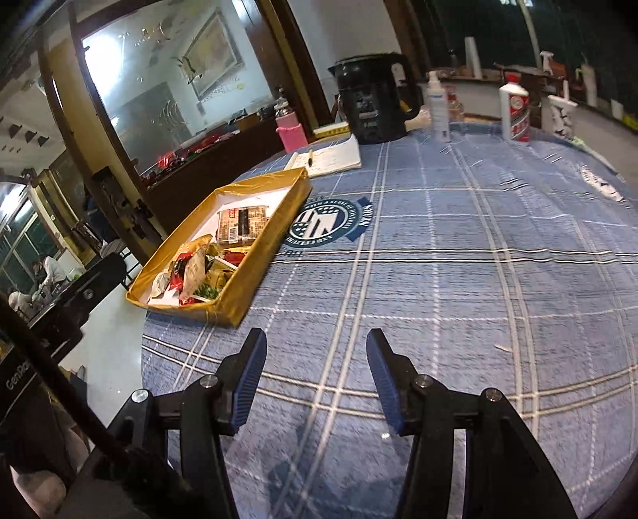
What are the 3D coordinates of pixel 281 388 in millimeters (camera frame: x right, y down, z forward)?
(-28, 96, 182)

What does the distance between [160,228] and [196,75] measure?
3.371 feet

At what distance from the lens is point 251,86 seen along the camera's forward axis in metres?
1.360

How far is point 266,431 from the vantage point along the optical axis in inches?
6.18

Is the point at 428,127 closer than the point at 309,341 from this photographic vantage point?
No

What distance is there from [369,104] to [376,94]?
3.5 cm

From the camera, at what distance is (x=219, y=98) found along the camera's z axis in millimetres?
1255

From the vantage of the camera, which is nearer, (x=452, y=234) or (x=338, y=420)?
(x=338, y=420)

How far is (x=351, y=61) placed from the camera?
42.3 cm

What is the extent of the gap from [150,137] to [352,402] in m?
1.607

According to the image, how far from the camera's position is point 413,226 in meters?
0.278

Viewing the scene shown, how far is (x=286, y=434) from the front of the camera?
0.152m

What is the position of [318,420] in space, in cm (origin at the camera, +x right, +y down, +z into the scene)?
(0.1, 10.9, 15.6)

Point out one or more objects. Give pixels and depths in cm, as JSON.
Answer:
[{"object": "tray", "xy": [275, 232], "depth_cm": 31.2}, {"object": "snack packets", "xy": [195, 274], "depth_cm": 26.3}]

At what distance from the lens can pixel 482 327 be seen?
163 millimetres

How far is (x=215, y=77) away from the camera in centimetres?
115.7

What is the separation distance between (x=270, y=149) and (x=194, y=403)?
171.9cm

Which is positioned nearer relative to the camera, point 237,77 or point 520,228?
point 520,228
